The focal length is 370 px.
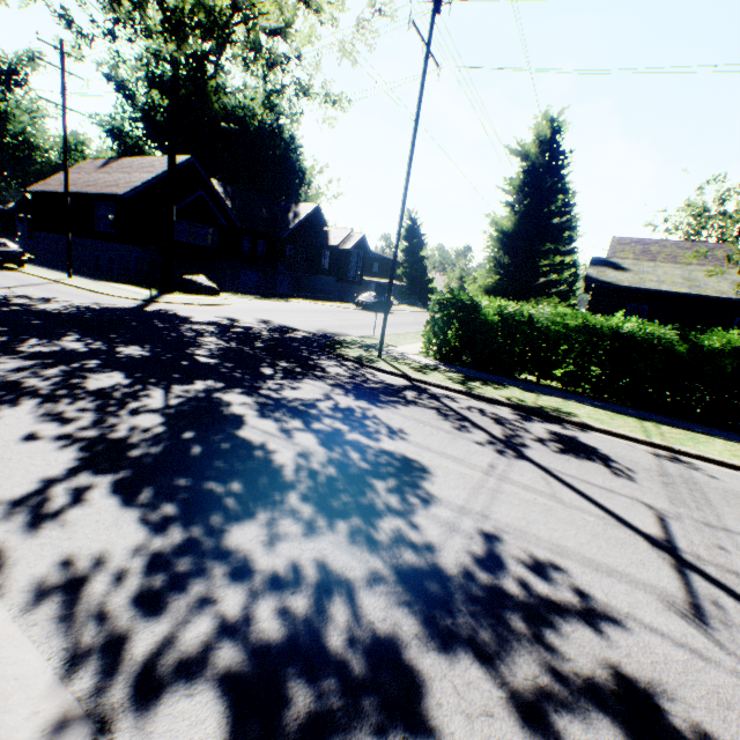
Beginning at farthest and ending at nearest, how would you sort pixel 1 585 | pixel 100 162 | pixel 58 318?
pixel 100 162 > pixel 58 318 > pixel 1 585

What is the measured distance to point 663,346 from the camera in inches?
429

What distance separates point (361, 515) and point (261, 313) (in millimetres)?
17288

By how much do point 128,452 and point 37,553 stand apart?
1.70 meters

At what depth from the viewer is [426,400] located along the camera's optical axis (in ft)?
28.2

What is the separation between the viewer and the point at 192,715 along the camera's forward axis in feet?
6.57

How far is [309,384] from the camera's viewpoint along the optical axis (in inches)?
332

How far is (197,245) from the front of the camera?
31438 millimetres

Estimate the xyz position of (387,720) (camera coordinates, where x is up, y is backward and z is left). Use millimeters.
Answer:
(-2002, -2111, -102)

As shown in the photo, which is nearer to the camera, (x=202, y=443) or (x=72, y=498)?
(x=72, y=498)

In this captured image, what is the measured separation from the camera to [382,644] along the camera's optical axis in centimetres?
256

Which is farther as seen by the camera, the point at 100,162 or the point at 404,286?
the point at 404,286

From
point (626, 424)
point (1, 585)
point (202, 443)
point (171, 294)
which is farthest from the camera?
point (171, 294)

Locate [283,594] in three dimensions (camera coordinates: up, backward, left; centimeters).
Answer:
(-172, -284, 66)

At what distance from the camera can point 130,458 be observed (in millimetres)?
4363

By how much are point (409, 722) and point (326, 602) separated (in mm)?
929

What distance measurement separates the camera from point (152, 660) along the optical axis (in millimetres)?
2240

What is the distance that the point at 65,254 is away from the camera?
32.2m

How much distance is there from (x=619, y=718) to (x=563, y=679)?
12.8 inches

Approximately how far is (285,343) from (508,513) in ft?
31.6

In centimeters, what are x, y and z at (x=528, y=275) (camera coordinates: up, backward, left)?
(438, -1719, -739)

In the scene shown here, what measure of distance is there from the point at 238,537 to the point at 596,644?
3021 mm

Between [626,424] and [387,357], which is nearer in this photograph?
[626,424]
